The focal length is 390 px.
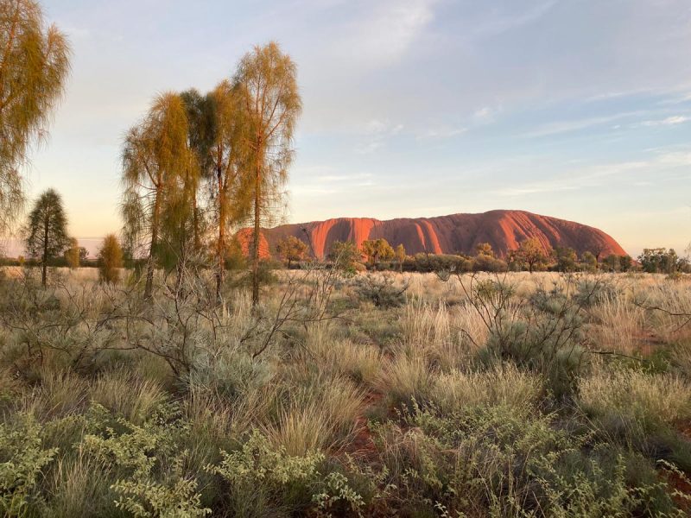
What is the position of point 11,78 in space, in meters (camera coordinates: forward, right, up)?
(9.40, -8.04, 4.36)

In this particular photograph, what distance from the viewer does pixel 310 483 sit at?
7.93 ft

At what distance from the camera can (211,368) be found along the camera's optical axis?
4.02 metres

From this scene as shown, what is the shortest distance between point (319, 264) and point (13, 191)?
982cm

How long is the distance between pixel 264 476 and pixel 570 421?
2.78m

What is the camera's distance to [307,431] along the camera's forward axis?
9.65 feet

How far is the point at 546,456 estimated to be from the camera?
2.77 metres

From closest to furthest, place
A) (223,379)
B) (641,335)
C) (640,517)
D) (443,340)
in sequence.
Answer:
(640,517), (223,379), (443,340), (641,335)

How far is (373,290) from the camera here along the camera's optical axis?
14.0 meters

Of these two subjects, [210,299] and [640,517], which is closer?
[640,517]

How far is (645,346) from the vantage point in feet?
20.7

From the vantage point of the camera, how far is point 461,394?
3.84m

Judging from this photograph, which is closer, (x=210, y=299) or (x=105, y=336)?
(x=210, y=299)

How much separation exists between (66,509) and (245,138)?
11.6 m

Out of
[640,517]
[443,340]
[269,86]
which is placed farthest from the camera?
[269,86]

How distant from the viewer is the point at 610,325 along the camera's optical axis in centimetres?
789

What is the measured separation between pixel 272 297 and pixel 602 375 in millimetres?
10882

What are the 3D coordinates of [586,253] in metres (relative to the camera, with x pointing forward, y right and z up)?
(65.94, 40.63, 0.95)

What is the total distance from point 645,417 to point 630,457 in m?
0.78

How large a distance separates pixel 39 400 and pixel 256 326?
2.23 m

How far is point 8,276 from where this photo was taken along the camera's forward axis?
42.3 feet

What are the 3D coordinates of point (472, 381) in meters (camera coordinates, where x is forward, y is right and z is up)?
(4.07, 1.33, -1.27)

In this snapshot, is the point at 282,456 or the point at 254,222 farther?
the point at 254,222
